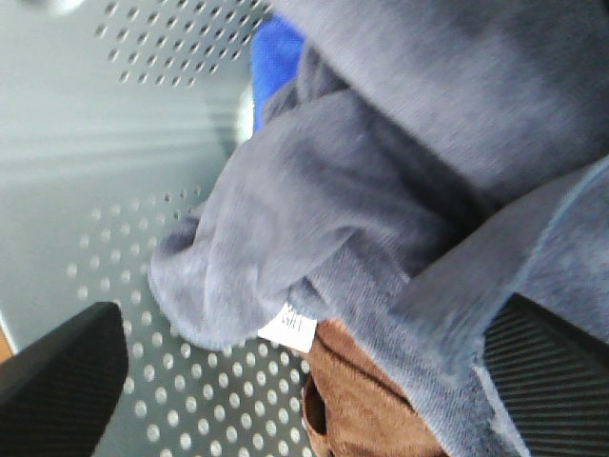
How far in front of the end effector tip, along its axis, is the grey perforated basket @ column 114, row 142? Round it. 6 inches.
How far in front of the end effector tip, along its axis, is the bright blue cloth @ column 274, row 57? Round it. 6 inches.
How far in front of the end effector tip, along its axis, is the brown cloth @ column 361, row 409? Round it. 3 inches.
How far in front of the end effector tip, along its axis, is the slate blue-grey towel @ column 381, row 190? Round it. 2 inches.
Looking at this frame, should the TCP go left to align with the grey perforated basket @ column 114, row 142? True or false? True.
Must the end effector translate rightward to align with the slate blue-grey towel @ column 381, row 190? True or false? True.
